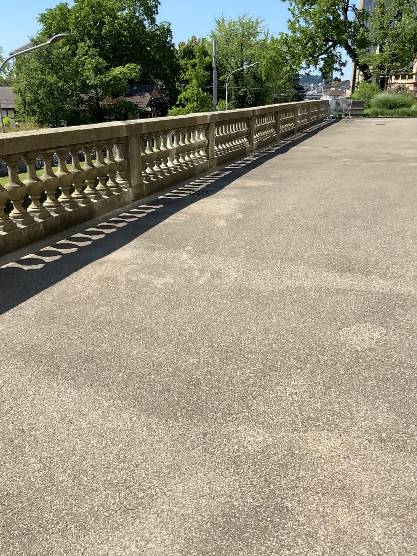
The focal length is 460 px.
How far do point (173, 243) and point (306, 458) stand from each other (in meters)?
3.06

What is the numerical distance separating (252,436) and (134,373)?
0.80m

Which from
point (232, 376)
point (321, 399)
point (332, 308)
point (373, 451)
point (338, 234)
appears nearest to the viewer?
point (373, 451)

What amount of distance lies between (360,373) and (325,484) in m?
0.88

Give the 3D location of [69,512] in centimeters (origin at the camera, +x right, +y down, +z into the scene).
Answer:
(-51, 90, 173)

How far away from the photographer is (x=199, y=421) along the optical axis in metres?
2.22

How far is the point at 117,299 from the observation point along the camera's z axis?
11.5 feet

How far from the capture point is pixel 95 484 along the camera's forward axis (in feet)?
6.08

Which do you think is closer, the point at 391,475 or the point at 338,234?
the point at 391,475

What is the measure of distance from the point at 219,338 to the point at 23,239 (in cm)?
286

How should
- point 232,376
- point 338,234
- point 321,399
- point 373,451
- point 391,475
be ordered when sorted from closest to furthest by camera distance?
1. point 391,475
2. point 373,451
3. point 321,399
4. point 232,376
5. point 338,234

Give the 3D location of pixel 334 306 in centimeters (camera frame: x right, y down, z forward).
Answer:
(93, 25, 341)

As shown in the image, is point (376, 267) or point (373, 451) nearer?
point (373, 451)

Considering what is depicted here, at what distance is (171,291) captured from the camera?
3650 mm

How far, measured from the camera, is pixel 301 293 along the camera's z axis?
11.9ft

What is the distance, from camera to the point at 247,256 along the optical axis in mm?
4383

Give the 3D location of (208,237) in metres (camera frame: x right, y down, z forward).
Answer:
(0.01, -0.38, 4.95)

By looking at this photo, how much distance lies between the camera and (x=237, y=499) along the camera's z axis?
1795 mm

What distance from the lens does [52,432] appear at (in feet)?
7.00

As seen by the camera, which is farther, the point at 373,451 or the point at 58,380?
the point at 58,380

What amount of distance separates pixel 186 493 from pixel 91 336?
141 cm

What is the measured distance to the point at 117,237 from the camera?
196 inches

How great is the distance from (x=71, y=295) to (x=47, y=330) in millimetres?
557
